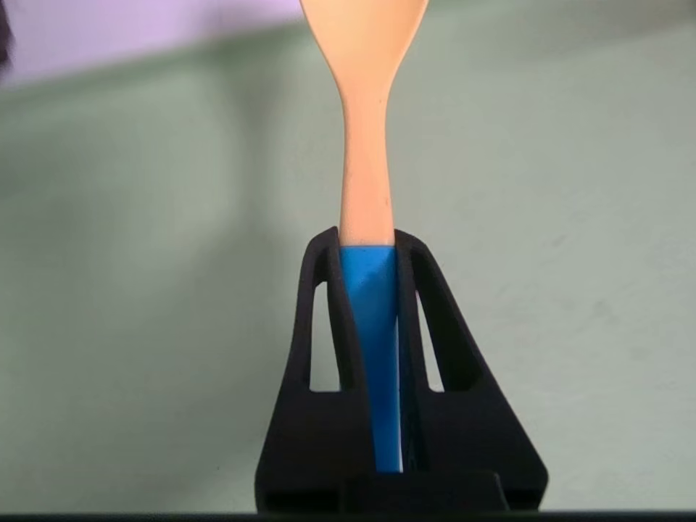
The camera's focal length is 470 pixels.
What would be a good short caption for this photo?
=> A two-tone utensil held upright in a black gripper.
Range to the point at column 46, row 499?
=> I'd estimate 6.6 inches.
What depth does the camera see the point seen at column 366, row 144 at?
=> Somewhere near 4.8 inches.
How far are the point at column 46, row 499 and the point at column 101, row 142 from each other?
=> About 5.6 inches apart.
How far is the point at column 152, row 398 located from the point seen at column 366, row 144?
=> Straight line: 5.1 inches.
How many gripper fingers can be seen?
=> Two gripper fingers are visible.
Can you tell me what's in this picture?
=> A black two-fingered gripper is holding a utensil with a peach-orange head and a blue handle above a pale green surface.
